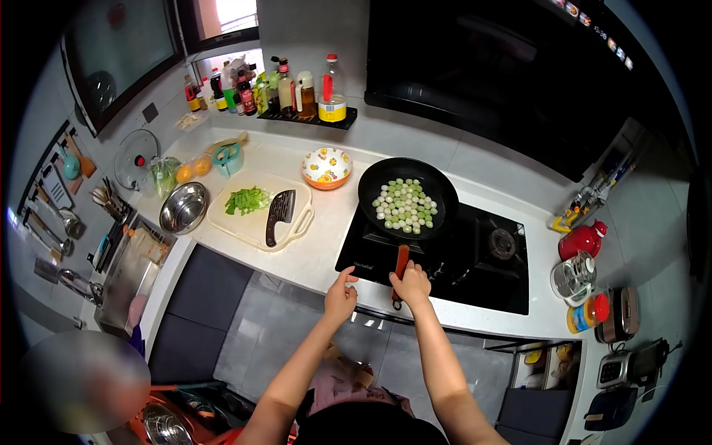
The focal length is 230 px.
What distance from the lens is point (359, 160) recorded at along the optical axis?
3.109 ft

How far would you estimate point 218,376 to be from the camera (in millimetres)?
1090

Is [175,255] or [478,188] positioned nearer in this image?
[175,255]

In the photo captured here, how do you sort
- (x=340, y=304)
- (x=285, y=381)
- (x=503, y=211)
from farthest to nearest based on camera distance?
(x=503, y=211)
(x=340, y=304)
(x=285, y=381)

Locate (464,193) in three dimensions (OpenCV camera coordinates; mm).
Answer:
(468, -131, 900)

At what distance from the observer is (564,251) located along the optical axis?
76.2 cm

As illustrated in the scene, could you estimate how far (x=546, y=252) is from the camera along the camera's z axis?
32.32 inches

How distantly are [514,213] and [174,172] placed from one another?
1721 mm

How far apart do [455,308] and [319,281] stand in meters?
0.47

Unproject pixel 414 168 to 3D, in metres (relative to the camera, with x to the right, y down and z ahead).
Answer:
(0.218, -0.210, 0.816)

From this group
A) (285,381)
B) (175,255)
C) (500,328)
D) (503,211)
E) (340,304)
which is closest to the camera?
(285,381)

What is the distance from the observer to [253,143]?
105.6cm

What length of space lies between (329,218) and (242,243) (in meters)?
0.34

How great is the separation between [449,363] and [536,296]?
664 mm

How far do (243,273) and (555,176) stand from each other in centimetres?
186.9

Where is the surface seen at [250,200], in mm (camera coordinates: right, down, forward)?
(-411, -91, 818)

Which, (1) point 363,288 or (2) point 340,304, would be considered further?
(1) point 363,288

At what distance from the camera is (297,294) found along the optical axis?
4.799 feet

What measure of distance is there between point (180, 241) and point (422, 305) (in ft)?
3.16

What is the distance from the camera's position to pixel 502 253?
743 mm

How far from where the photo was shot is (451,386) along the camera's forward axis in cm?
31.7

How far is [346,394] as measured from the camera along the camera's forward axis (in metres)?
0.48

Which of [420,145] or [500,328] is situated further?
[420,145]
